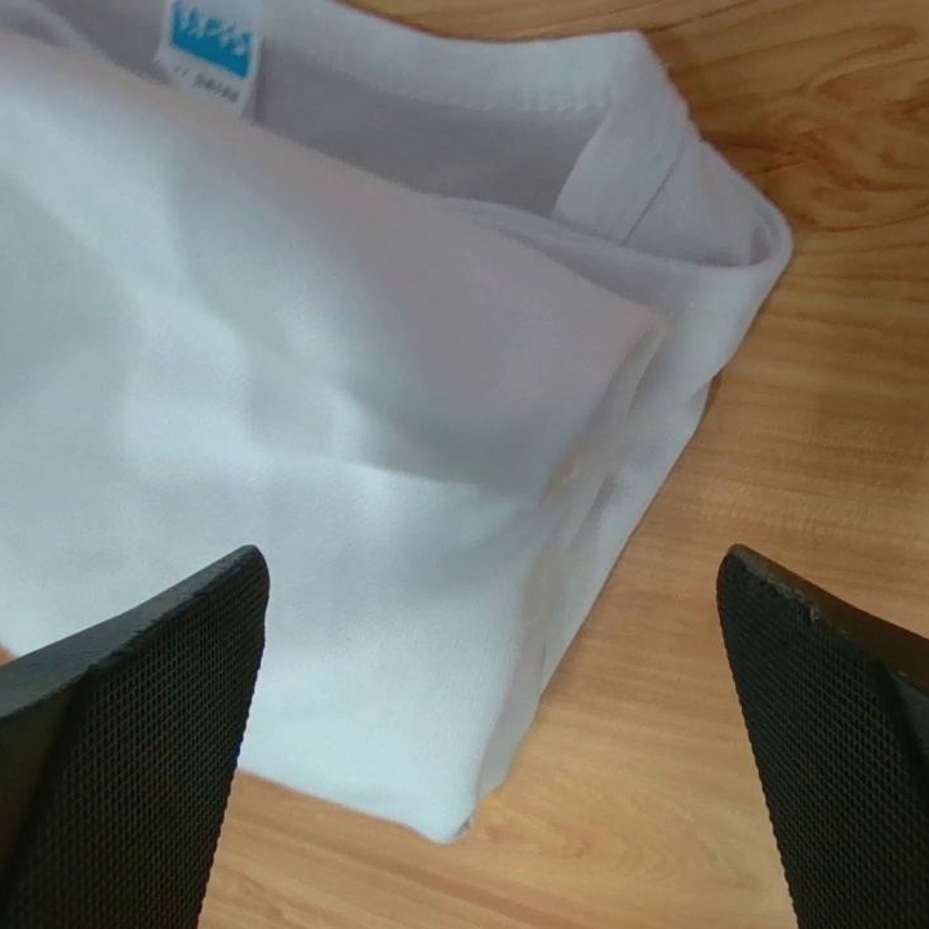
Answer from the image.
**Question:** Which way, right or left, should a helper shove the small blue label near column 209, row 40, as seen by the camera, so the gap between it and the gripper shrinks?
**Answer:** right

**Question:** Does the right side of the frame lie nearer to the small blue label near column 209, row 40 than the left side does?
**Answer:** no

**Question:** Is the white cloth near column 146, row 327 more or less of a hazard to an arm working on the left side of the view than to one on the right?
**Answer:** more

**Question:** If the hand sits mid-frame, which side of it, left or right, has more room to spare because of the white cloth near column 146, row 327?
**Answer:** right

